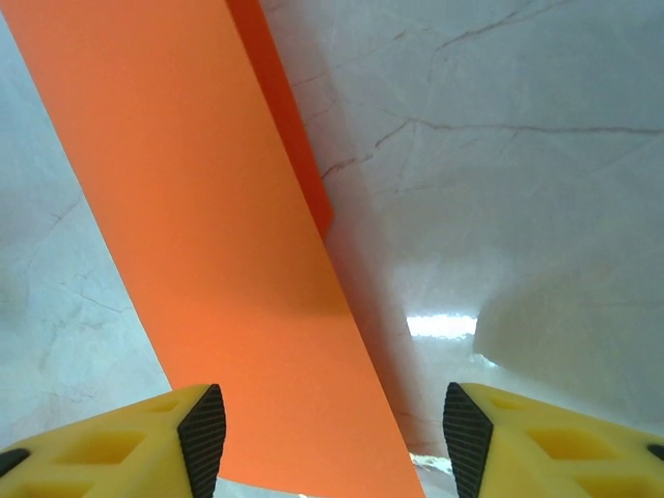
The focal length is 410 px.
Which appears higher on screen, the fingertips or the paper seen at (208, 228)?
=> The paper seen at (208, 228).
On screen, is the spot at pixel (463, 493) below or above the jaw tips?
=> Below.
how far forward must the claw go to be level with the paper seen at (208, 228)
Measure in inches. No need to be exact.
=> Approx. 2 in.
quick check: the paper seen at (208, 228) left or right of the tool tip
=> Left.
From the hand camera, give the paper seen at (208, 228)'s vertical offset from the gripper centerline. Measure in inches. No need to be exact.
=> 1 in up.
